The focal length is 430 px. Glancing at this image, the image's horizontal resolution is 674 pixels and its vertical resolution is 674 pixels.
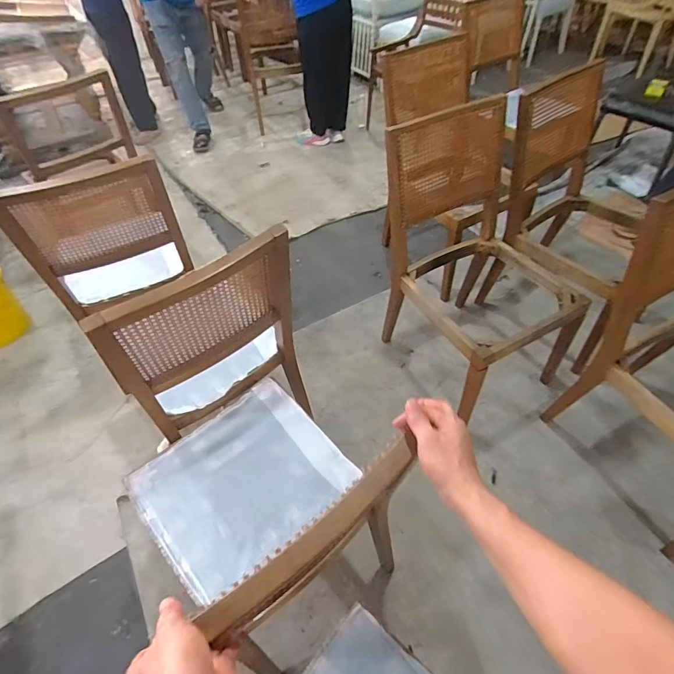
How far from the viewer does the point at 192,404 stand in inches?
46.58

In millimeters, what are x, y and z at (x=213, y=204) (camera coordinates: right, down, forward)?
(-752, -813, 2602)

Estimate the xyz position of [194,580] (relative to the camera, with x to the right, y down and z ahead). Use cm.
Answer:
(-29.6, 50.5, 88.3)

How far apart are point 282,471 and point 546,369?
3.766ft

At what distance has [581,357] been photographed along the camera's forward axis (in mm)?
1574

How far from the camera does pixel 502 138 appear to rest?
4.582 ft

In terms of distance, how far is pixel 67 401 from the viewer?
172.3 cm

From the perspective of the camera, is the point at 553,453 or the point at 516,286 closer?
the point at 553,453

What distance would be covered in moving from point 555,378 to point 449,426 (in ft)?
4.274

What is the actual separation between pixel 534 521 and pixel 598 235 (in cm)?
147.8

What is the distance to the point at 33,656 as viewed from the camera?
116.4cm

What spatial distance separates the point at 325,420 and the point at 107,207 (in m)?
1.340

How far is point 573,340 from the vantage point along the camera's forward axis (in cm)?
156.6

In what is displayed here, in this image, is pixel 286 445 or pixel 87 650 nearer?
pixel 286 445

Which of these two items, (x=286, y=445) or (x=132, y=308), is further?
(x=286, y=445)

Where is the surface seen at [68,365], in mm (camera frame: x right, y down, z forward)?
(-1144, 123, 1815)

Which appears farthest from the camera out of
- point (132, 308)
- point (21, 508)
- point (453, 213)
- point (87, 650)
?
point (453, 213)

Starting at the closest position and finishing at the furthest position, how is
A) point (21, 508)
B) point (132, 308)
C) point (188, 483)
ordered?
point (132, 308) < point (188, 483) < point (21, 508)

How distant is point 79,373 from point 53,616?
2.928ft

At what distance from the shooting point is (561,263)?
4.859ft

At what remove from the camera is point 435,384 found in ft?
5.431

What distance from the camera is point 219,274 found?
33.57 inches

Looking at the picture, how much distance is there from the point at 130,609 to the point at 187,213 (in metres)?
1.987
